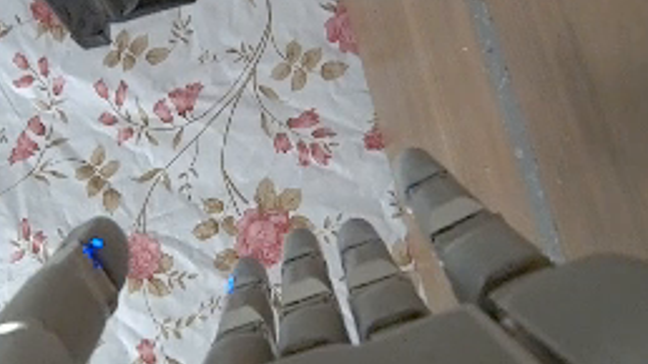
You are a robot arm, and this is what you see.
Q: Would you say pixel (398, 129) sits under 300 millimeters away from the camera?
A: no
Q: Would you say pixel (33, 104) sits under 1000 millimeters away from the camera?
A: yes
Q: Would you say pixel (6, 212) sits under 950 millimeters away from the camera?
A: yes
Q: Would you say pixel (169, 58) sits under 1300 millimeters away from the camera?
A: yes
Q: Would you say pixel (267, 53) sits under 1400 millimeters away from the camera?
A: yes
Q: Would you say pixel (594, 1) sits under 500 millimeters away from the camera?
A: yes
